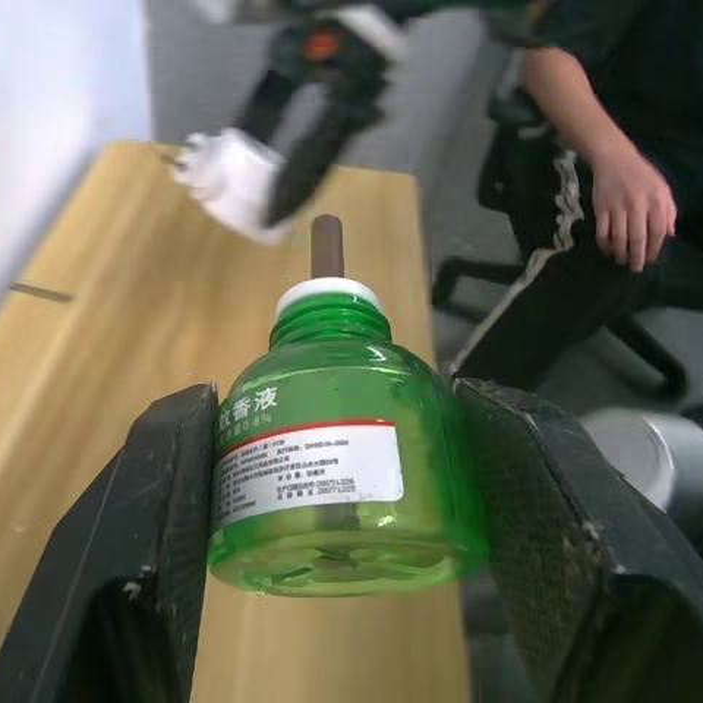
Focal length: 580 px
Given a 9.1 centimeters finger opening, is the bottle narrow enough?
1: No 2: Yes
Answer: 2
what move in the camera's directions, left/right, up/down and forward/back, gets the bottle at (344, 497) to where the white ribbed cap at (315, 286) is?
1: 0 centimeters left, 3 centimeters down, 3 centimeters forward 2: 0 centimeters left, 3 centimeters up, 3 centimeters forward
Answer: 2
